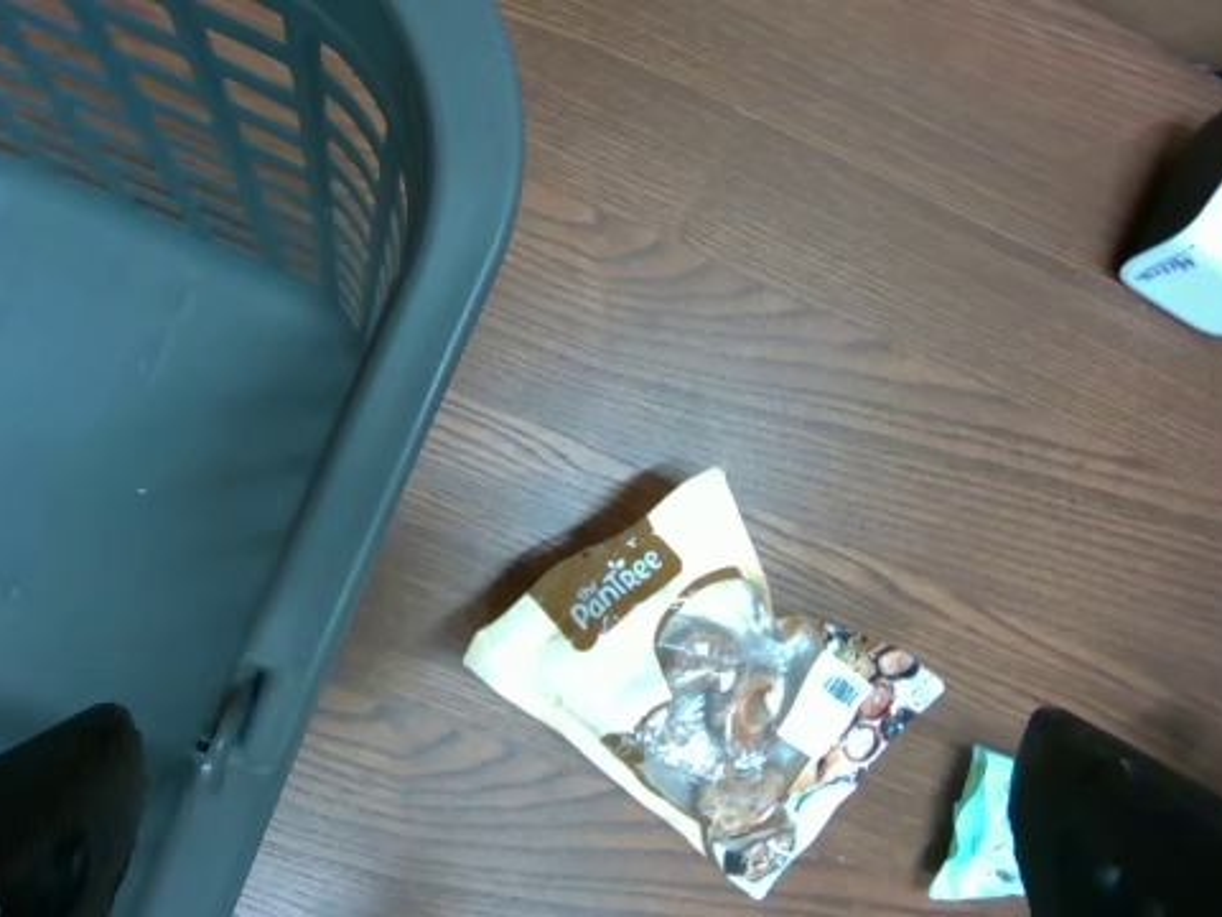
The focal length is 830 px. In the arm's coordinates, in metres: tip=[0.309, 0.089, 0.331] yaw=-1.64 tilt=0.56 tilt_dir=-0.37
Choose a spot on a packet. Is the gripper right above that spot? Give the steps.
Packet: pixel (729, 704)
Where the gripper would land: (444, 575)
Gap right in the image ~ 0.142 m
Gap up in the image ~ -0.062 m
Image right, in the arm's axes = (cos(yaw), sin(yaw)) = (cos(-1.64), sin(-1.64)) = (-0.069, -0.998)
Image up, in the arm's axes = (-sin(yaw), cos(yaw)) = (0.998, -0.069)
Move = gap right * image right + gap up * image up = 0.142 * (-0.069, -0.998) + (-0.062) * (0.998, -0.069) = (-0.072, -0.137) m
New position = tip + move = (0.309, 0.089) + (-0.072, -0.137) = (0.237, -0.048) m
Distance to move = sqrt((-0.072)**2 + (-0.137)**2) = 0.155 m
Lined up (within 0.02 m)? 0.155 >= 0.02, so no
